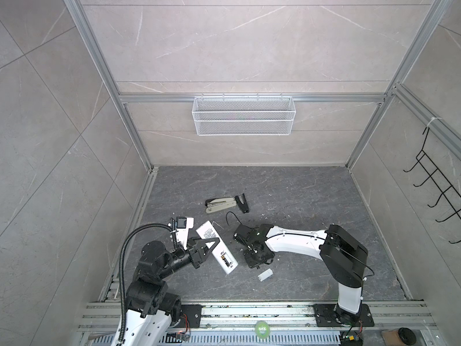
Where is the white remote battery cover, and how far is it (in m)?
(266, 274), 0.846 m
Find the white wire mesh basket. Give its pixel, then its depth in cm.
(210, 118), 89.8 cm
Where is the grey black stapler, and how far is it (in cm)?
(213, 204), 103.0 cm
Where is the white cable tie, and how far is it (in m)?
(433, 118), 0.709 m
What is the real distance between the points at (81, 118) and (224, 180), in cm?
66.5
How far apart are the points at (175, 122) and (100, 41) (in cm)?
39.5
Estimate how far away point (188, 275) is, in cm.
84.6
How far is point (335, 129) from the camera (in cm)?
108.9
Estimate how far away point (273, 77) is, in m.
0.88
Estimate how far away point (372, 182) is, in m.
1.09
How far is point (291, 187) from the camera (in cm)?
113.3
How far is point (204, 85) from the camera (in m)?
0.90
